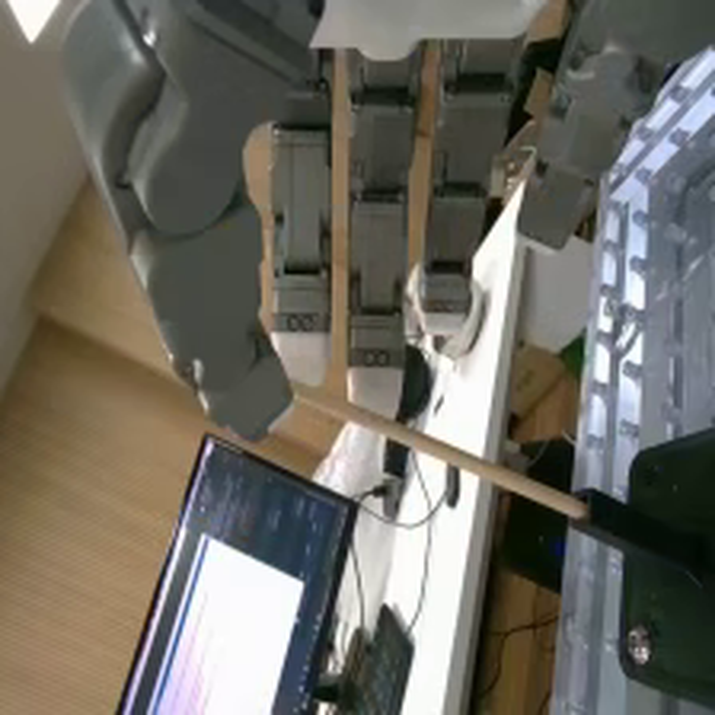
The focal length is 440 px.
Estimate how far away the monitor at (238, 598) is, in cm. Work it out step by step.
Physical size ≈ 31.7 cm
Edges: (164, 575), (328, 627)
Size in the image = √((328 − 164)² + (627 − 575)²) = 172 px
Distance = focal length × physical size ÷ size in the image = 440 × 31.7 ÷ 172 = 81.1 cm
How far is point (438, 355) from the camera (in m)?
0.886
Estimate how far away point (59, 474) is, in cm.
234.2
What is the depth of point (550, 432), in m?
1.737
